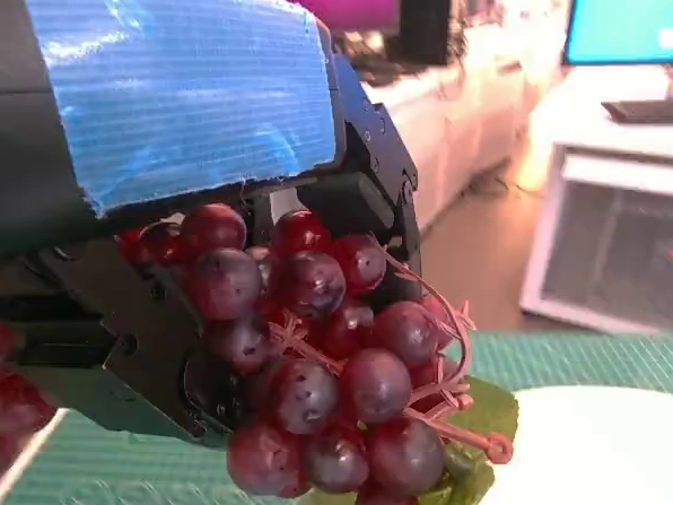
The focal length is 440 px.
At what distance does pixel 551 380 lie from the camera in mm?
378

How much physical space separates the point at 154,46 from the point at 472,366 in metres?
0.39

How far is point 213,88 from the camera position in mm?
60

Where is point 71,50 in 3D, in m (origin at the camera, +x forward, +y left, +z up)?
(0.048, 0.029, 0.022)

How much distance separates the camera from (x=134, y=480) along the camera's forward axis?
0.999ft

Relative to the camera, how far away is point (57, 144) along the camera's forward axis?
0.156 feet

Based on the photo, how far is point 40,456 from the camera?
0.33 m

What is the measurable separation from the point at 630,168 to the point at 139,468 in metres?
1.19

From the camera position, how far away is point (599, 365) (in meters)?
0.39

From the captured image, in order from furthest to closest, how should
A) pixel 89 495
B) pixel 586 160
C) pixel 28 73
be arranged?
pixel 586 160 → pixel 89 495 → pixel 28 73

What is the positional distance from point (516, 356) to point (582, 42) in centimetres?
101.4

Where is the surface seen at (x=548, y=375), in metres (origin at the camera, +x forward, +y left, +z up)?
(0.382, -0.184, -0.107)

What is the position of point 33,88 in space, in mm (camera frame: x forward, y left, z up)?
(46, 32, 17)

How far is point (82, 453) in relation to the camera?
0.33 metres

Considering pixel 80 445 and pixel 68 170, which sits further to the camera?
pixel 80 445

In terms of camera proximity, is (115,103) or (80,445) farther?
(80,445)

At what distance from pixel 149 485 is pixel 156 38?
32.7 centimetres

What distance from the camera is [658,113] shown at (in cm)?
103.2

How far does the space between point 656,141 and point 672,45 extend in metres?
0.25

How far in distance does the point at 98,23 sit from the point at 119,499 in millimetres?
331

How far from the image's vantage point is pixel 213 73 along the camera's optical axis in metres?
0.06

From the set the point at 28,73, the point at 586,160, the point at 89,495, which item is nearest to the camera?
the point at 28,73
